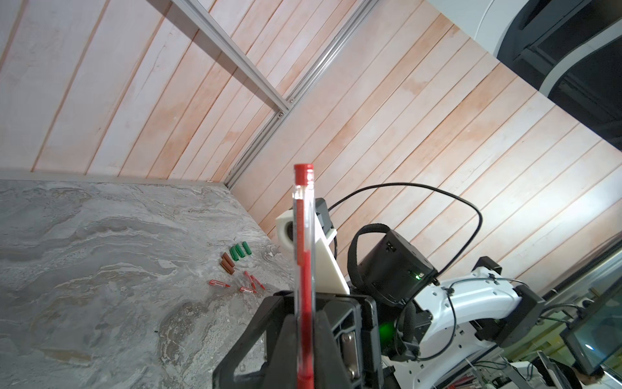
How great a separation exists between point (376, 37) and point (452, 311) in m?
0.84

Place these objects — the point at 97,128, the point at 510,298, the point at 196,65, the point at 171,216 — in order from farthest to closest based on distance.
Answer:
the point at 171,216
the point at 196,65
the point at 97,128
the point at 510,298

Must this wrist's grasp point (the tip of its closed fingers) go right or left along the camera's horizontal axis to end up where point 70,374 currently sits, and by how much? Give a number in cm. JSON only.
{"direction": "left", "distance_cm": 26.4}

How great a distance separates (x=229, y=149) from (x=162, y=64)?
365 millimetres

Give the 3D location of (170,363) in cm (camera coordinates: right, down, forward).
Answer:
(-19.8, 22.5, 32.3)

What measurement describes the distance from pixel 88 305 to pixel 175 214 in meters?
0.27

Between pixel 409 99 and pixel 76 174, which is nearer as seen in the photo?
pixel 76 174

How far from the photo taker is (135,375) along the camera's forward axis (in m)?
0.28

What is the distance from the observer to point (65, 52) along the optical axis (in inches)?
13.01

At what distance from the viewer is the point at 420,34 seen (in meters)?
0.75

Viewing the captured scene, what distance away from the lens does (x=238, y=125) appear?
75.0cm

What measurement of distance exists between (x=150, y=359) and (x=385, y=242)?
35.7 centimetres

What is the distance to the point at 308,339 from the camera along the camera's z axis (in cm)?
9.3

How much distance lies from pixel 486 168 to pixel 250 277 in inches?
31.84

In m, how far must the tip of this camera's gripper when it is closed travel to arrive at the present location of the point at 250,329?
0.09

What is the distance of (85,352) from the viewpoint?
0.27m

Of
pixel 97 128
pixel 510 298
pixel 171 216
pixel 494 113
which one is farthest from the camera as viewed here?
pixel 494 113

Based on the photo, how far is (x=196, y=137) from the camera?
0.64 meters

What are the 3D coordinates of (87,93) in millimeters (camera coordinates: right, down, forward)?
(-380, -177, 382)

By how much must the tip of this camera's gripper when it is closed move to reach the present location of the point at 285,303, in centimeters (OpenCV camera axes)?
(-1.6, 3.6, 10.4)

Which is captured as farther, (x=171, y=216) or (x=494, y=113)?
(x=494, y=113)

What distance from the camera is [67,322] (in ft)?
0.90

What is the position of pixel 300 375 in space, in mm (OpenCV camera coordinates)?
(-2, 69, 92)

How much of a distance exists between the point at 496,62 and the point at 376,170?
18.91 inches

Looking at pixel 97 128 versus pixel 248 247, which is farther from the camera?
pixel 248 247

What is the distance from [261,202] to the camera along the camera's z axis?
36.00 inches

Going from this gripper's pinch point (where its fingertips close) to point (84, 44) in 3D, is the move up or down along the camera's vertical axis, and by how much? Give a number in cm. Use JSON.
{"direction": "up", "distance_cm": 27.9}
